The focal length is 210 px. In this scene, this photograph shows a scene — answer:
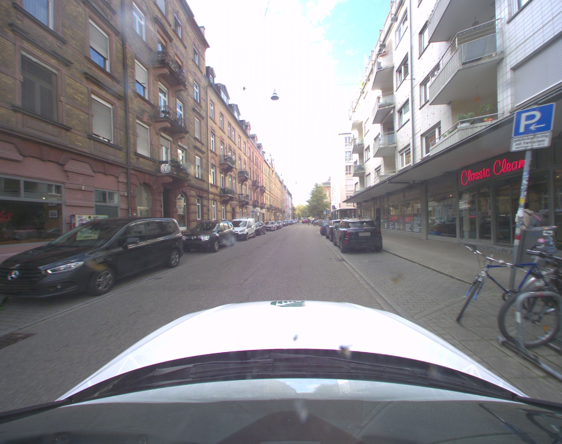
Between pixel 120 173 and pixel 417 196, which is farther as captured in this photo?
pixel 417 196

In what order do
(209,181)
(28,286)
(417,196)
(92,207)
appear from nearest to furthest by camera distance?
1. (28,286)
2. (92,207)
3. (417,196)
4. (209,181)

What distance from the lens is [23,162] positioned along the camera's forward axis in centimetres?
717

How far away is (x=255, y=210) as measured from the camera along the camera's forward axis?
3522cm

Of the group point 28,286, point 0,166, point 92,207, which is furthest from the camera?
point 92,207

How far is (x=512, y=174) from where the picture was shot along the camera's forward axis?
693cm

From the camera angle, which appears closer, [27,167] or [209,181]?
[27,167]

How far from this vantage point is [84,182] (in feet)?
30.0

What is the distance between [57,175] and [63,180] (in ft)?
0.74

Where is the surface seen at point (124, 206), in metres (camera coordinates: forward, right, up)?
(11.09, -8.46, 0.73)

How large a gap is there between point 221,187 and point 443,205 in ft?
66.6

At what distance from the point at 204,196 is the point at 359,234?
51.3 feet

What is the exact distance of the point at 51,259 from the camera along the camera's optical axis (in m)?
4.29

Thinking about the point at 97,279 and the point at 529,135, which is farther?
the point at 97,279

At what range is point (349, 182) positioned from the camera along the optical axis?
41.2 meters

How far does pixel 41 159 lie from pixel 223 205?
17633 millimetres

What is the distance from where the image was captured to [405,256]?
25.2 feet

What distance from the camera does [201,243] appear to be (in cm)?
1035

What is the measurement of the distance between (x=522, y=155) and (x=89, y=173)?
16.2 m

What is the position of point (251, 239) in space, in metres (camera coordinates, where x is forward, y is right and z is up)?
(17.04, -2.69, -1.52)

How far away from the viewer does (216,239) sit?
36.4ft

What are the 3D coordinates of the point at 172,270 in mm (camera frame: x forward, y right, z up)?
(7065, -3785, -1658)

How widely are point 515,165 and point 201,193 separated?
64.8 ft
